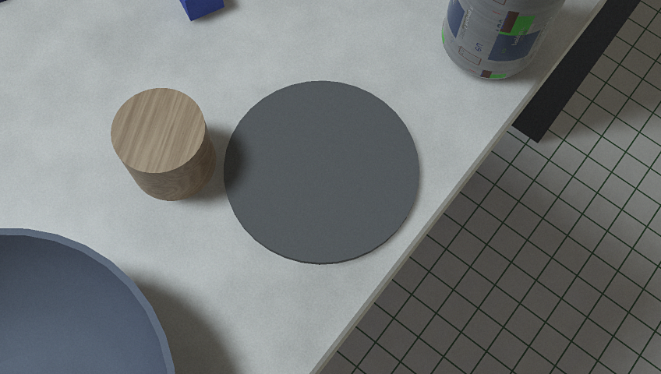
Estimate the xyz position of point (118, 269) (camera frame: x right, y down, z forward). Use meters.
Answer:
(-0.087, 0.034, 0.292)

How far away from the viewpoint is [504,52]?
1.167 feet

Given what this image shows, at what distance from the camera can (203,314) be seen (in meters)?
0.339

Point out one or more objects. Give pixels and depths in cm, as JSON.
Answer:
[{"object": "cylinder", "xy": [164, 143], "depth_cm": 32.8}]

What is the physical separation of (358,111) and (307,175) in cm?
4.5

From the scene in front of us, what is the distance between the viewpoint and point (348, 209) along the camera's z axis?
35.4cm

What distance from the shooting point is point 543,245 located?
124.6cm

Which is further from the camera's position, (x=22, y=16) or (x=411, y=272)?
(x=411, y=272)

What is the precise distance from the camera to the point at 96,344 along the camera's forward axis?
325mm

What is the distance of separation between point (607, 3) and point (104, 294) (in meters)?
0.829

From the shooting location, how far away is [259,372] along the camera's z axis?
0.330 meters

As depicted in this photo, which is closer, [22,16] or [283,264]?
[283,264]

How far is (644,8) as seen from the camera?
1419 millimetres

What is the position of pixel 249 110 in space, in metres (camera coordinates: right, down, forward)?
(-0.042, -0.040, 0.373)

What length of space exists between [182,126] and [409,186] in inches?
4.56

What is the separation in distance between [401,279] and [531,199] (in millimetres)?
281

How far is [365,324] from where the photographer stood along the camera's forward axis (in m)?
1.193

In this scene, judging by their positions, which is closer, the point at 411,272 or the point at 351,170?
the point at 351,170
